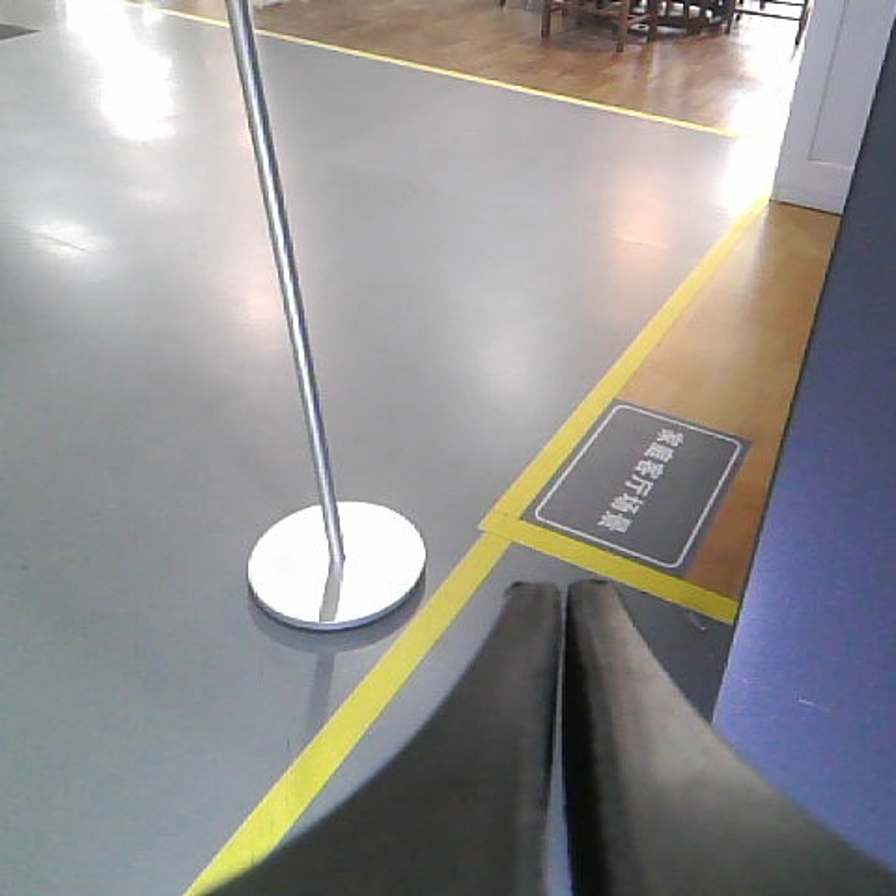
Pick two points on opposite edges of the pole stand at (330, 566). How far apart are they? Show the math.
Real size ≈ 27.3 cm
Endpoints: (249, 566), (422, 566)
Apparent size = 422 - 249 = 173 px
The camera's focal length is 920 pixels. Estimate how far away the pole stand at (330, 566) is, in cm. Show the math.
Depth = focal length · real size / apparent size = 920 · 27.3 / 173 = 145.2 cm
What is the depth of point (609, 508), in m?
1.688
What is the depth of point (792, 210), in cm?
298.2
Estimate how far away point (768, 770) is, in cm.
71.7
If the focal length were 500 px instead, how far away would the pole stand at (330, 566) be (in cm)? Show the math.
Depth = focal length · real size / apparent size = 500 · 27.3 / 173 = 78.9 cm
